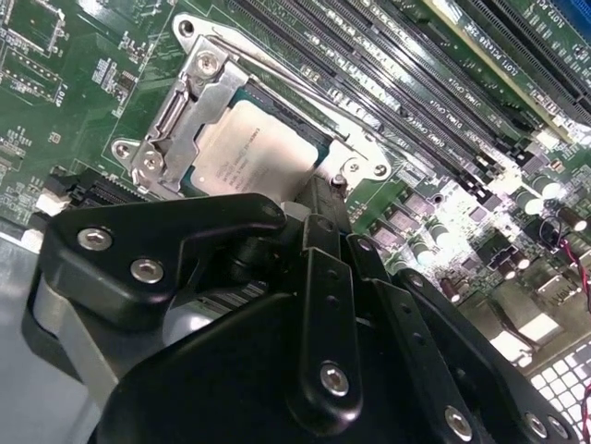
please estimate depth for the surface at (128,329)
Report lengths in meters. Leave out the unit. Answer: 0.068
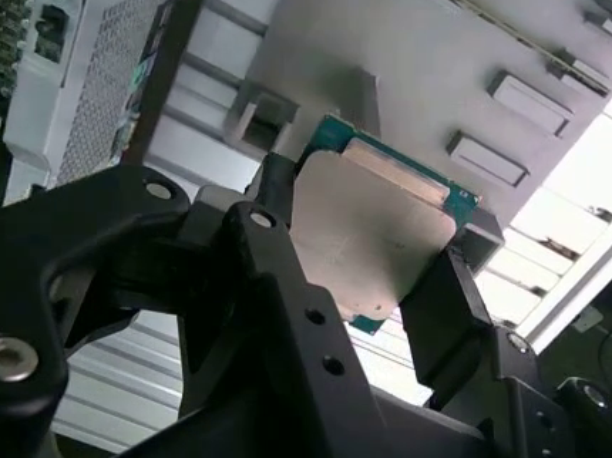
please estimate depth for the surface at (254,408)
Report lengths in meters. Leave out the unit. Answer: 0.076
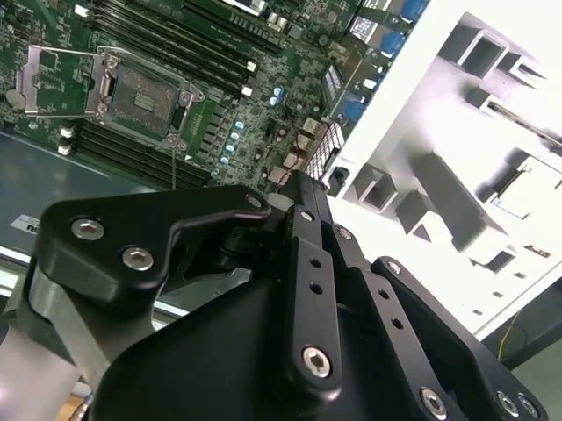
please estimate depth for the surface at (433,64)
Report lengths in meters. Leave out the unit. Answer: 0.319
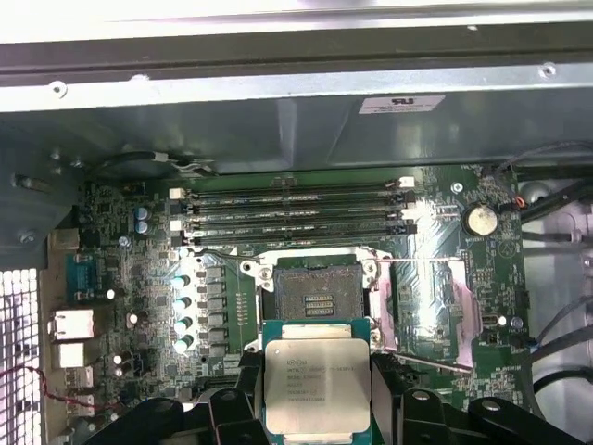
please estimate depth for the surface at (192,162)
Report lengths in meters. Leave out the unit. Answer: 0.223
